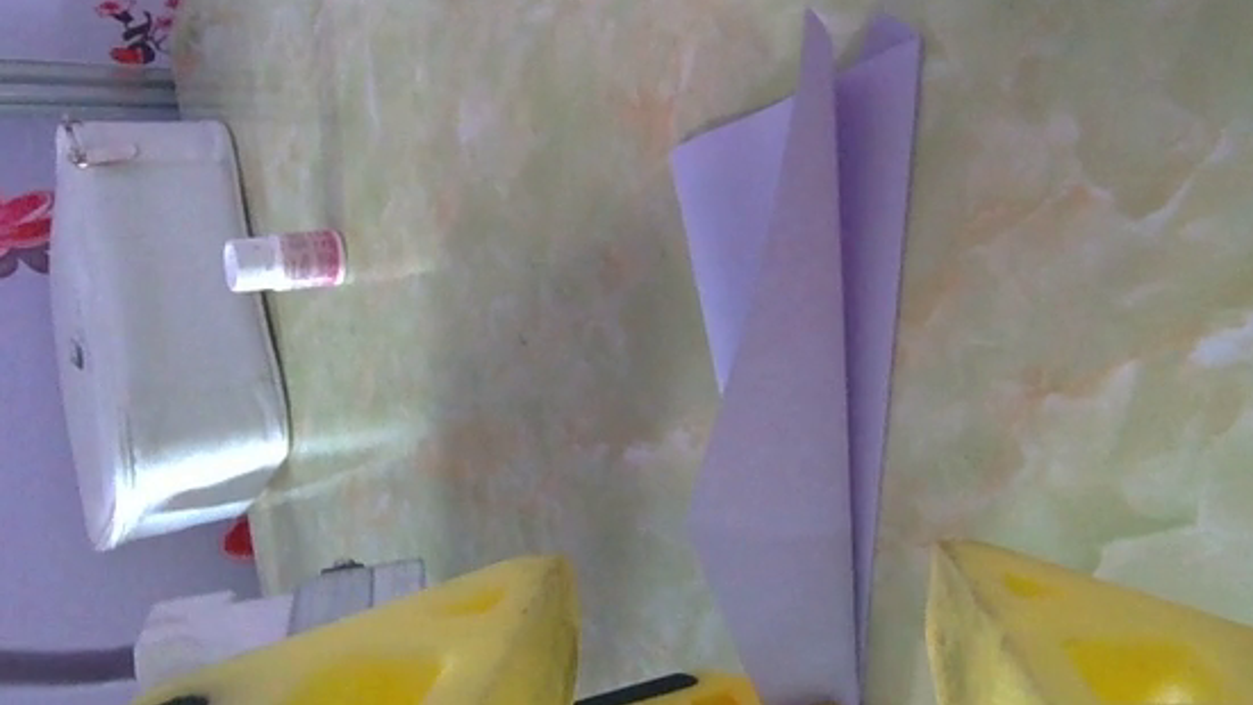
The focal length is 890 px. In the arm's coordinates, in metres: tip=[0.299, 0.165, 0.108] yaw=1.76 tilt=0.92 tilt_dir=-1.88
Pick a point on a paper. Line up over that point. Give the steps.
Paper: at (790, 194)
Where the gripper would land: (1160, 424)
Offset right in the image ≈ -0.077 m
Offset up in the image ≈ 0.042 m
Image right, in the arm's axes = (cos(yaw), sin(yaw)) = (cos(1.76), sin(1.76)) = (-0.188, 0.982)
Image up, in the arm's axes = (-sin(yaw), cos(yaw)) = (-0.982, -0.188)
Move = offset right · image right + offset up · image up = -0.077 · (-0.188, 0.982) + 0.042 · (-0.982, -0.188) = (-0.027, -0.084) m
Target = tip + move = (0.299, 0.165) + (-0.027, -0.084) = (0.272, 0.081) m
Distance to move = √((-0.027)² + (-0.084)²) = 0.088 m
Lined up before moving (within 0.02 m)? 0.088 ≥ 0.02, so no
